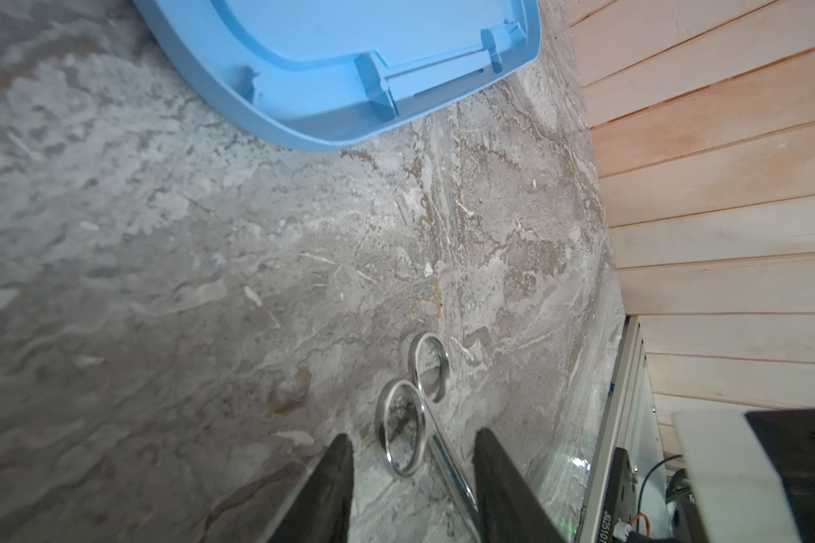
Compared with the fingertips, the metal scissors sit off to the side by 9 mm to the right.
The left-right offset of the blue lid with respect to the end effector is 29 mm to the left.
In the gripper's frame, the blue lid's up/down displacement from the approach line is 98 mm up.
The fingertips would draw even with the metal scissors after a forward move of 32 mm.
